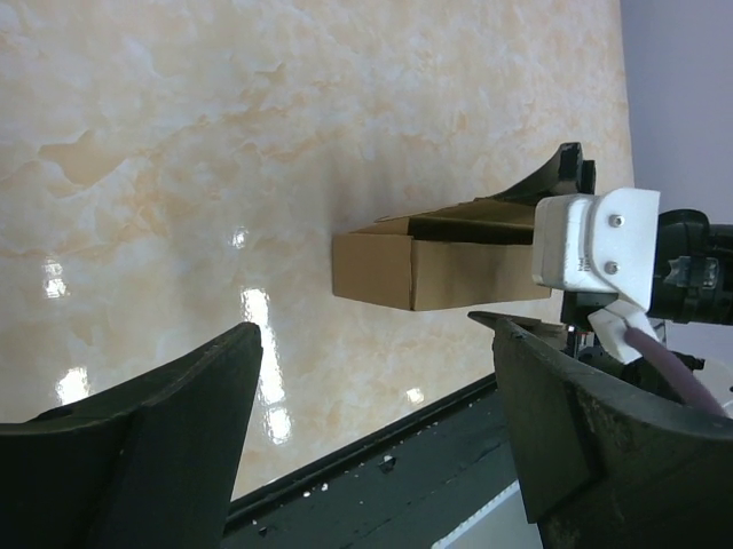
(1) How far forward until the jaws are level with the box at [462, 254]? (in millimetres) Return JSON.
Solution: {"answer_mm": 139}
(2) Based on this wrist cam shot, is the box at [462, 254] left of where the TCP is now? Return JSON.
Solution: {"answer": false}
